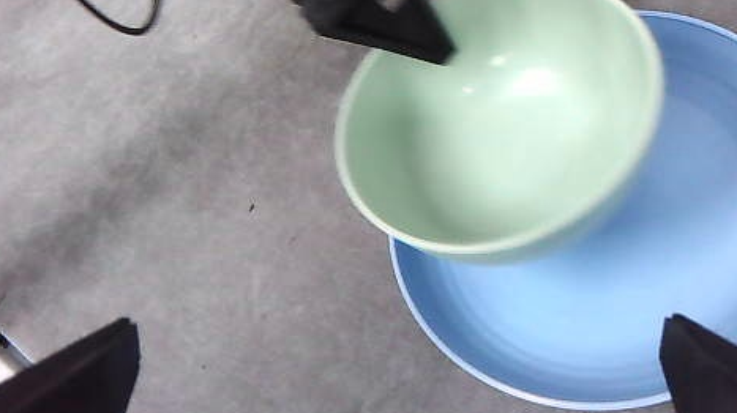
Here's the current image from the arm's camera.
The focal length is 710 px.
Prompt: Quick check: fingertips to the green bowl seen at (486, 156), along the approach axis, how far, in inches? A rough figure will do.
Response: about 8 in

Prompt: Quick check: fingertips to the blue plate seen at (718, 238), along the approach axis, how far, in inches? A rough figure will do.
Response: about 7 in

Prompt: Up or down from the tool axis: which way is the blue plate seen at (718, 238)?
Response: down

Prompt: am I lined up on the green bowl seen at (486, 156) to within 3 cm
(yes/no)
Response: no

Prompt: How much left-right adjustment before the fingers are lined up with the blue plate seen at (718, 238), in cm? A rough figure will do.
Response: 14 cm right

